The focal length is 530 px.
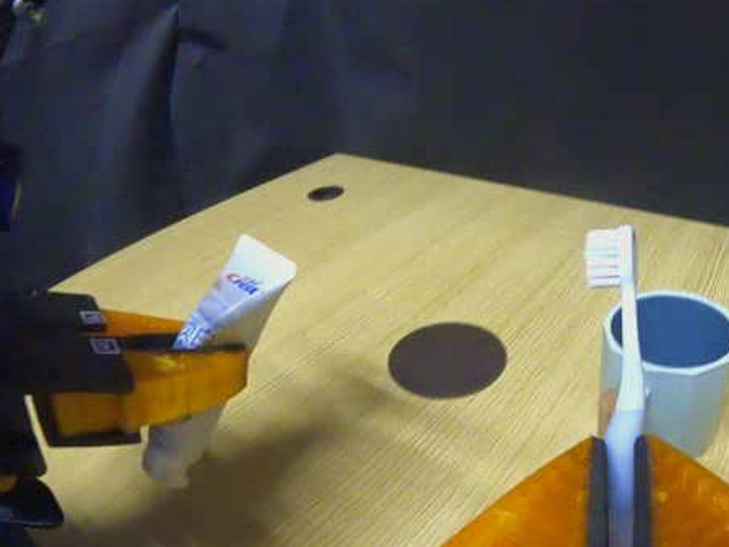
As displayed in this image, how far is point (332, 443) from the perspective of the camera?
0.347 m

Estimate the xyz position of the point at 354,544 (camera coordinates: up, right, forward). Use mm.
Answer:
(-176, -26, 273)

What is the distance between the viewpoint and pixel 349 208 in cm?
68.0

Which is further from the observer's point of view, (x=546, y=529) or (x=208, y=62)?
(x=208, y=62)

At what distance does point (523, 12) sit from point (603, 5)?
0.302 feet

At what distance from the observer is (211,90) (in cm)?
81.1

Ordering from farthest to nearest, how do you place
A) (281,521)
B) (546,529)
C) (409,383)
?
1. (409,383)
2. (281,521)
3. (546,529)

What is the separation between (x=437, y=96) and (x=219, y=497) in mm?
554

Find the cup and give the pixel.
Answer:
(681, 366)

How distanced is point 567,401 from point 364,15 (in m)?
0.583

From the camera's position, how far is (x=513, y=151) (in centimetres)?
59.9

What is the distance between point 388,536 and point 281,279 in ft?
0.565

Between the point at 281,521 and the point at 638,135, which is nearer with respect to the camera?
the point at 281,521

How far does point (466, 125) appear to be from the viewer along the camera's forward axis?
0.625 m

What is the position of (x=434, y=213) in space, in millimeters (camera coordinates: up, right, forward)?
(81, 83, 617)

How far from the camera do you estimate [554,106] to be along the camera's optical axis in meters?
0.513

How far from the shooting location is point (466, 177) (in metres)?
0.687

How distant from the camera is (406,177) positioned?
727 mm

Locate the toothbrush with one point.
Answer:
(627, 398)
